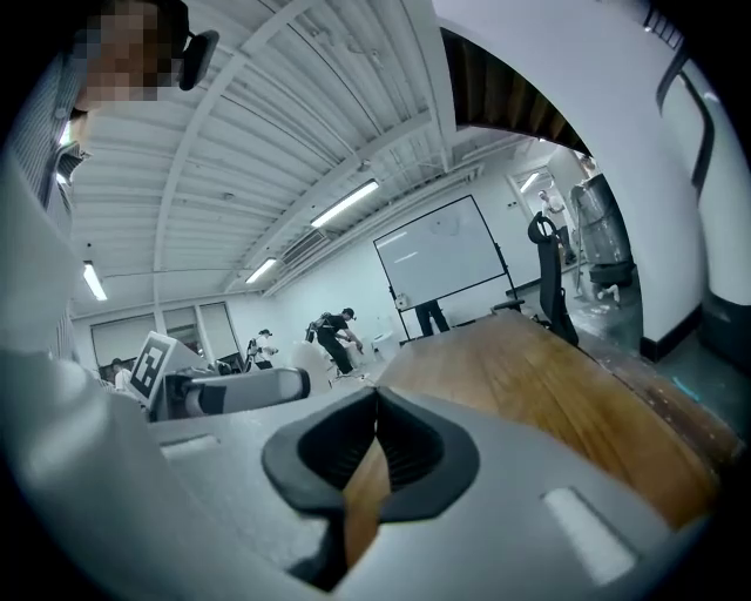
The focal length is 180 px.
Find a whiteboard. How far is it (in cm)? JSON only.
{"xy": [447, 251], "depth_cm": 174.1}
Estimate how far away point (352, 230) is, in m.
3.375
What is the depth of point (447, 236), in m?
1.724
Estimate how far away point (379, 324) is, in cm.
372.5
